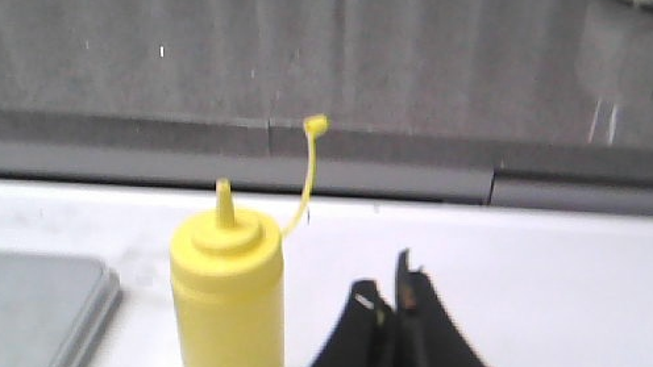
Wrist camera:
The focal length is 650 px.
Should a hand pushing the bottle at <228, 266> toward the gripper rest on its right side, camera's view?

No

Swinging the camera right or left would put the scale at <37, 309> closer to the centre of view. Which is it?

Left

